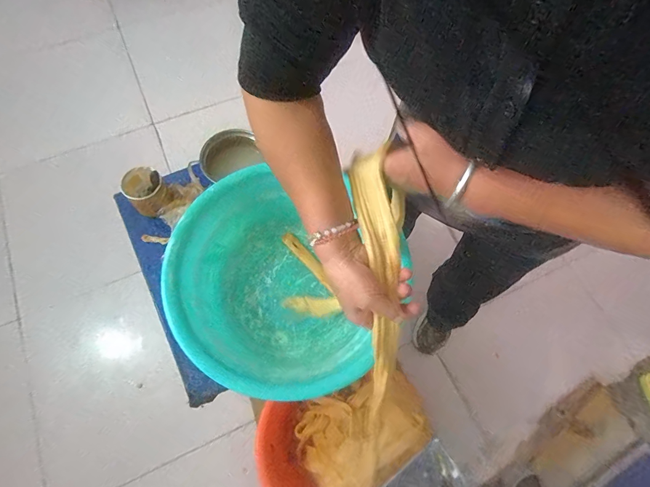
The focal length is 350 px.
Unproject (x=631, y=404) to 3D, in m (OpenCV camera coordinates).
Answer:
(0.942, 0.495, 1.084)

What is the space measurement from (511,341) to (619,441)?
37.4 cm

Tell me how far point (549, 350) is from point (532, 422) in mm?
243

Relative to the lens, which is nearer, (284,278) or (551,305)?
(284,278)

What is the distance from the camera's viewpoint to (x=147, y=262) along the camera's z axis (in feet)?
2.56

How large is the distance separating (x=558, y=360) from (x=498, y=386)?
214 mm

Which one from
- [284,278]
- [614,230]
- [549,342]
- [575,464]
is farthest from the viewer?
[549,342]

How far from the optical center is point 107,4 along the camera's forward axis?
164.7 cm

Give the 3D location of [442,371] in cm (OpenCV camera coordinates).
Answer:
(39.9, 43.7, 120.0)

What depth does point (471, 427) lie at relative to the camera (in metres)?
1.09

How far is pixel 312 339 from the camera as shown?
715 millimetres

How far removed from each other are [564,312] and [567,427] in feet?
1.21

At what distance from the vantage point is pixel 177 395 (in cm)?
109.0

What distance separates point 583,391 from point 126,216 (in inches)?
55.04

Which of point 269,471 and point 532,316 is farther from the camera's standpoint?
point 532,316

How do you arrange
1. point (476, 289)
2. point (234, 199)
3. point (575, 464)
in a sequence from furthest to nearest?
point (575, 464) > point (476, 289) > point (234, 199)

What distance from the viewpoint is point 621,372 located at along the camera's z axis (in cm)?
112.4

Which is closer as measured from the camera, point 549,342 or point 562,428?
point 562,428

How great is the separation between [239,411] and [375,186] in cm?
93.6

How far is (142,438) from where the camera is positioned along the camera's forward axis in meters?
1.01

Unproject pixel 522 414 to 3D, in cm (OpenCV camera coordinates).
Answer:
(60.7, 52.4, 108.2)

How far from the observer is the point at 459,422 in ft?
3.63

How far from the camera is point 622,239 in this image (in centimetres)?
31.8
